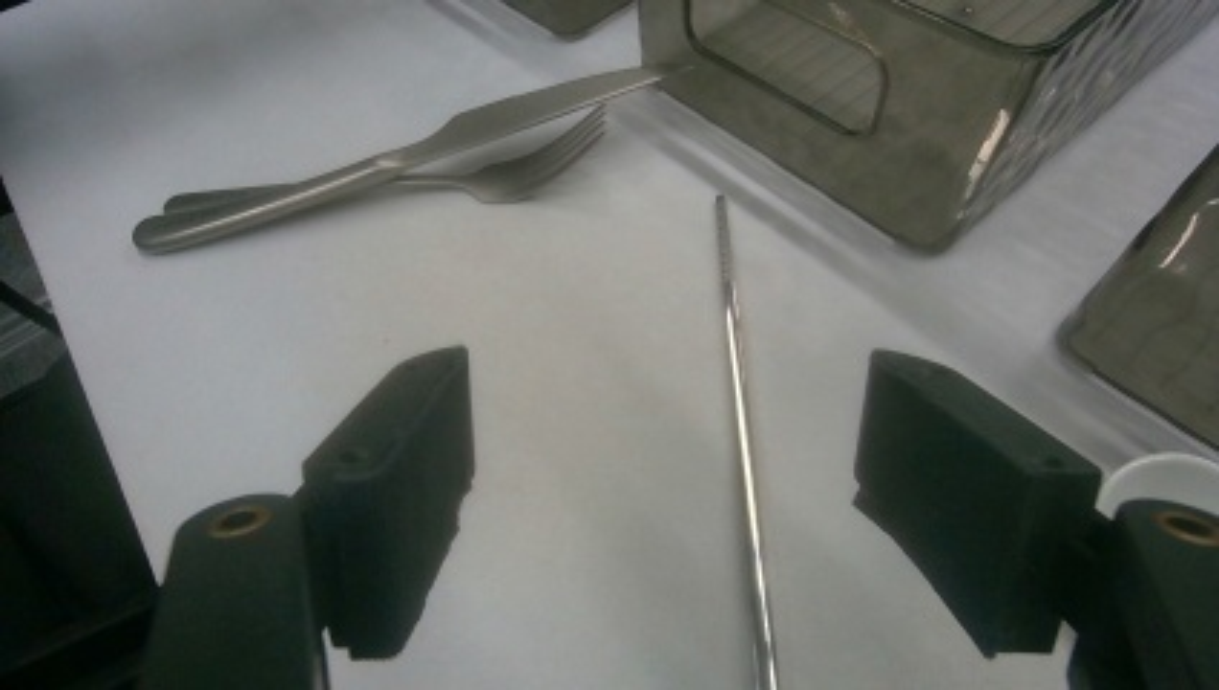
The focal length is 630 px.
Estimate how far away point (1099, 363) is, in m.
0.18
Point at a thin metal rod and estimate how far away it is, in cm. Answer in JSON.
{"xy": [763, 631], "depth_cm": 15.5}
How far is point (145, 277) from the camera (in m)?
0.24
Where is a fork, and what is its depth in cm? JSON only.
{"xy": [501, 182], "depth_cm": 24.9}
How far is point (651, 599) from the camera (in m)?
0.16
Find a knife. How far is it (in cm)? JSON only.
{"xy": [176, 231], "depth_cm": 24.6}
